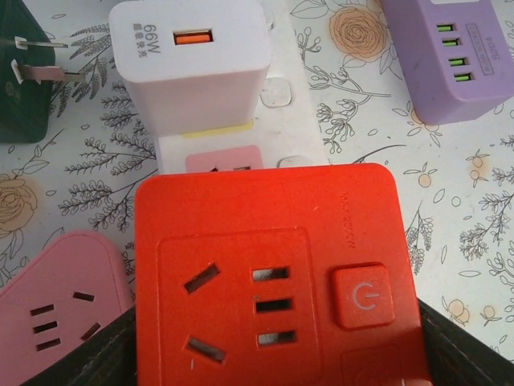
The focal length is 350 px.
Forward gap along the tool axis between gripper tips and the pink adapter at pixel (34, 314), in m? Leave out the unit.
0.024
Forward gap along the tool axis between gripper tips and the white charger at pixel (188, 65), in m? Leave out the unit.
0.044
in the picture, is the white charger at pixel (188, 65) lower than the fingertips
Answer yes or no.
no
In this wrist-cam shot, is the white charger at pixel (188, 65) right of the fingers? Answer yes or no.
no
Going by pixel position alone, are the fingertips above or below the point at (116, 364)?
above
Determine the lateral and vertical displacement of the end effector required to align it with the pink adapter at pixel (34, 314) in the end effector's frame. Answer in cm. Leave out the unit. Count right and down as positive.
-9.0, 2.4
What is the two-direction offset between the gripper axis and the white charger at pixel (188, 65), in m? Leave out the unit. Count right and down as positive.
-0.029, -0.061
